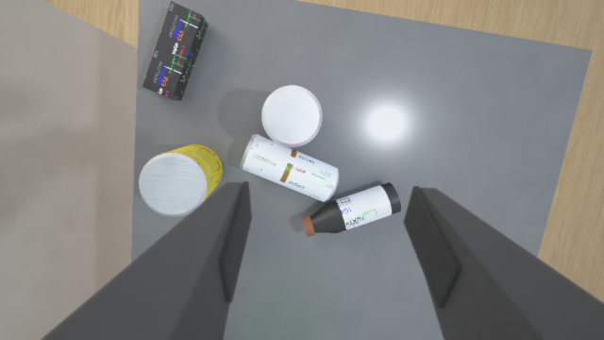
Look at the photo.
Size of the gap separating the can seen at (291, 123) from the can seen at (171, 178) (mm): 84 millimeters
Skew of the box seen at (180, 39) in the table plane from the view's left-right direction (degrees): 67 degrees
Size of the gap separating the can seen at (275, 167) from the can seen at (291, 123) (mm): 6 millimeters
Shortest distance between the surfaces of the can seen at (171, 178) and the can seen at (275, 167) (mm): 30 millimeters
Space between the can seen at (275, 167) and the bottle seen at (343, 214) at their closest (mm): 8 millimeters
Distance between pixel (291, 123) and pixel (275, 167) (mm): 93 millimeters
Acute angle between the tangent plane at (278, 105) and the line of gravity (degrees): 90 degrees
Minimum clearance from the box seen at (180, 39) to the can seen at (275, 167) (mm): 111 millimeters
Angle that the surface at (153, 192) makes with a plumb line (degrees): 90 degrees
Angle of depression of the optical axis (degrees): 79 degrees
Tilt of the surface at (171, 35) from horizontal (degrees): 0 degrees
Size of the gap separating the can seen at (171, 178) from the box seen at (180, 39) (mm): 63 millimeters
